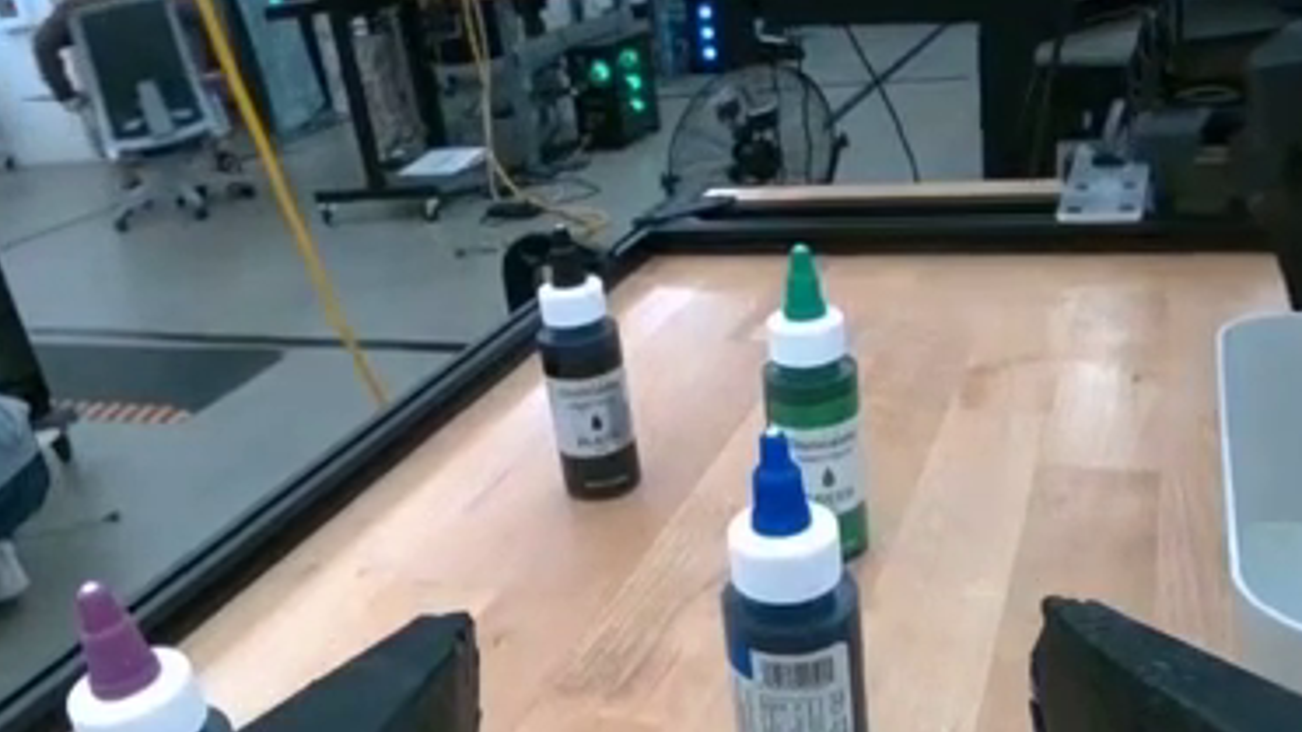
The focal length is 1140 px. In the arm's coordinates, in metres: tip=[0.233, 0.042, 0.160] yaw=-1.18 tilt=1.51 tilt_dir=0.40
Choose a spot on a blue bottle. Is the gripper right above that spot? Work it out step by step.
Blue bottle: at (792, 593)
Spot straight below the gripper: below the picture
Error right in the picture ≈ 0.015 m
Error up in the picture ≈ 0.142 m
Picture right, in the arm's axes = (cos(yaw), sin(yaw)) = (cos(-1.18), sin(-1.18)) = (0.381, -0.925)
Picture up, in the arm's axes = (-sin(yaw), cos(yaw)) = (0.925, 0.381)
Move = error right × picture right + error up × picture up = 0.015 × (0.381, -0.925) + 0.142 × (0.925, 0.381) = (0.137, 0.040) m
New position = tip + move = (0.233, 0.042) + (0.137, 0.040) = (0.370, 0.082) m
Length of the move = √(0.137² + 0.040²) = 0.143 m
Lined up (within 0.02 m)? 0.143 ≥ 0.02, so no
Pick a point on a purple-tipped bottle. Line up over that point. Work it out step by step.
Purple-tipped bottle: at (148, 726)
Spot straight below the gripper: below the picture
Error right in the picture ≈ -0.131 m
Error up in the picture ≈ 0.110 m
Picture right, in the arm's axes = (cos(yaw), sin(yaw)) = (cos(-1.18), sin(-1.18)) = (0.381, -0.925)
Picture up, in the arm's axes = (-sin(yaw), cos(yaw)) = (0.925, 0.381)
Move = error right × picture right + error up × picture up = -0.131 × (0.381, -0.925) + 0.110 × (0.925, 0.381) = (0.052, 0.163) m
New position = tip + move = (0.233, 0.042) + (0.052, 0.163) = (0.285, 0.205) m
Length of the move = √(0.052² + 0.163²) = 0.171 m
Lined up already (within 0.02 m)? 0.171 ≥ 0.02, so no
